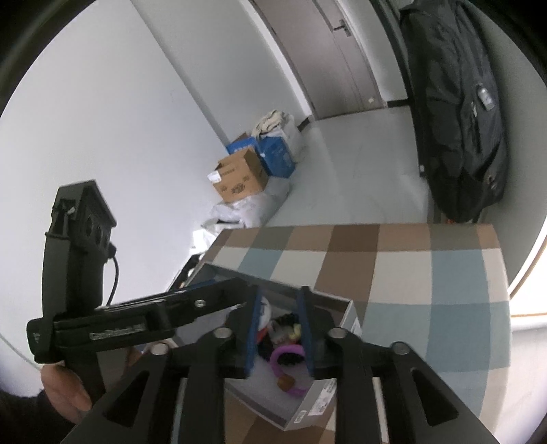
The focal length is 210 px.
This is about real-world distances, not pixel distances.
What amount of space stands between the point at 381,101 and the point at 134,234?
8.096ft

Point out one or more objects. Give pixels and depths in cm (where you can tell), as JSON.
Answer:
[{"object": "grey box", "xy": [321, 406], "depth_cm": 12.0}, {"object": "purple ring", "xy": [284, 349]}]

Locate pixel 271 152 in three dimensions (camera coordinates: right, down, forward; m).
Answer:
(-0.050, -0.539, 1.251)

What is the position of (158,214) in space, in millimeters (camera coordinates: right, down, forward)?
(-630, -119, 966)

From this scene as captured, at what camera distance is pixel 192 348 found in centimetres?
6.9

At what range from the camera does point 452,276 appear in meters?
0.152

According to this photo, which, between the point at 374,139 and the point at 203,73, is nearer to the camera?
the point at 203,73

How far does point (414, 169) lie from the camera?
0.920 m

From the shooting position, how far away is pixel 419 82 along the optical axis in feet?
0.755

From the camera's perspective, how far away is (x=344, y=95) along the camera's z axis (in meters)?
1.853

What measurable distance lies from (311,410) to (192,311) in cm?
10.4

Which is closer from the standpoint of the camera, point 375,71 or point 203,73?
point 203,73

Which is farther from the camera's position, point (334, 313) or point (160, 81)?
point (160, 81)

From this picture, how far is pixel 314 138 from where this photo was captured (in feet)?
5.926

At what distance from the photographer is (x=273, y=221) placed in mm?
1127

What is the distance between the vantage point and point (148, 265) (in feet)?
3.056

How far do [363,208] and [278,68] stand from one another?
6.341ft

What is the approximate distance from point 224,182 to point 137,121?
0.623m
